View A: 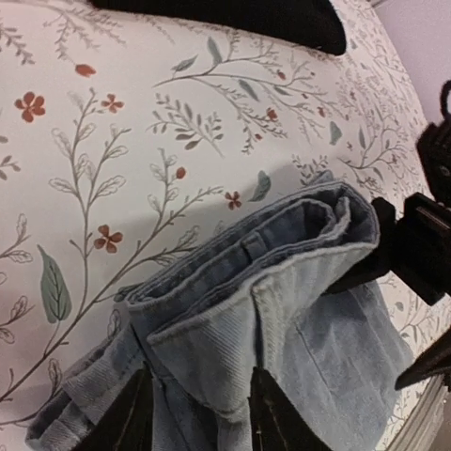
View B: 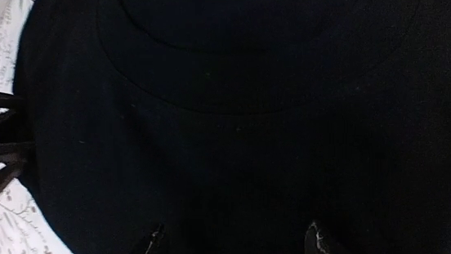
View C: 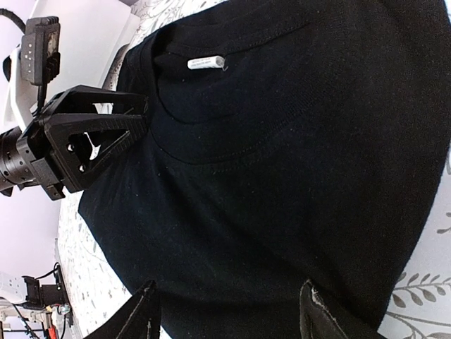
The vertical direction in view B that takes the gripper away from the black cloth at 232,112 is down.
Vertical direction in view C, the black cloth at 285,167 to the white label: up.
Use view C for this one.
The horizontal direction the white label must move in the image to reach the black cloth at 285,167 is right.
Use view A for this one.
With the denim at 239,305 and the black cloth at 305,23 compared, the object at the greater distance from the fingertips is the black cloth.
